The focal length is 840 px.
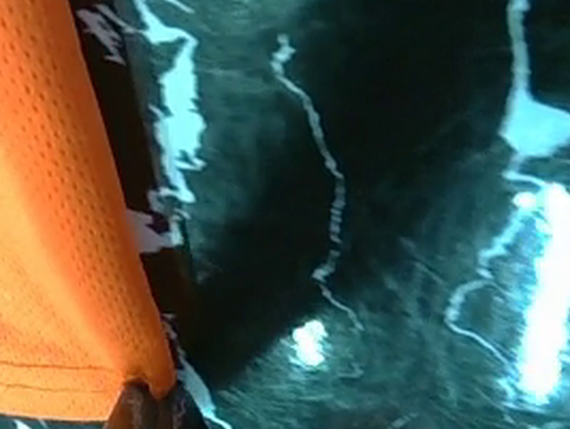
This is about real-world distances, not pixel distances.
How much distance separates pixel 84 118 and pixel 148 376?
0.050m

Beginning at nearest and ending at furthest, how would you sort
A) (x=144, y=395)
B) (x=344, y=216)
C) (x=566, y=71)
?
(x=566, y=71) → (x=344, y=216) → (x=144, y=395)

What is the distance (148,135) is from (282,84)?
0.021m

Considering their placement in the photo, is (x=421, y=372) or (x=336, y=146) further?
(x=421, y=372)

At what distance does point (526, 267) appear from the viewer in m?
0.103

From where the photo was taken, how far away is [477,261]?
0.344 ft

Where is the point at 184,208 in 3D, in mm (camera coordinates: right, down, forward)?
(-14, -1, 113)

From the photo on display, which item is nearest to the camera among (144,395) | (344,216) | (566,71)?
(566,71)

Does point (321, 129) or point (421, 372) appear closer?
point (321, 129)

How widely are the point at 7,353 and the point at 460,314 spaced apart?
8.0 centimetres

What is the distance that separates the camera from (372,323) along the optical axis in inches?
4.66

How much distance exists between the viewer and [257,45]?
0.092 metres

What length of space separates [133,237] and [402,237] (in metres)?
0.039

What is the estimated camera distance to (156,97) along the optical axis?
10.0cm

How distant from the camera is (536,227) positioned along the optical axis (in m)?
0.099

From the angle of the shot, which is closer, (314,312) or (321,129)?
(321,129)

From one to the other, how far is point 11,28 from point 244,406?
0.251 feet

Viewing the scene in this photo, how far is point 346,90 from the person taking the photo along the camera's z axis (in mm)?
93

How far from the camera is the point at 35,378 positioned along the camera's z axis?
14.7 cm

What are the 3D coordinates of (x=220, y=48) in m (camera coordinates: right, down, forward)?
(-0.007, -0.018, 0.094)

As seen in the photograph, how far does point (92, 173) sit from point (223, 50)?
1.08 inches

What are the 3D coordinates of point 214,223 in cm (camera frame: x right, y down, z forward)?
(-1.0, 0.1, 11.3)

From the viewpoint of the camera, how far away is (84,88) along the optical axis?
0.102m
